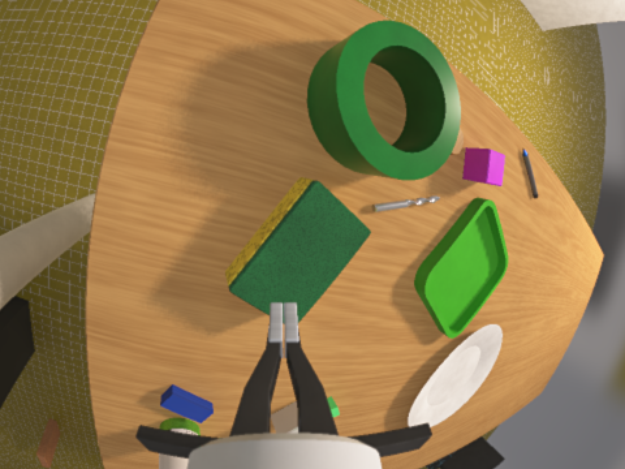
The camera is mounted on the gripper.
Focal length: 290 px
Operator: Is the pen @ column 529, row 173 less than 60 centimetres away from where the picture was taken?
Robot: Yes
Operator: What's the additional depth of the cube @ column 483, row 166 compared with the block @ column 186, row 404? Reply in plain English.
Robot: By about 3.8 centimetres.
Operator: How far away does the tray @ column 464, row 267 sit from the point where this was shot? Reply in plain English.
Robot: The tray @ column 464, row 267 sits about 31.2 centimetres away.
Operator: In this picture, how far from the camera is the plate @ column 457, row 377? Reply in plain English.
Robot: Roughly 39.7 centimetres from the viewpoint.
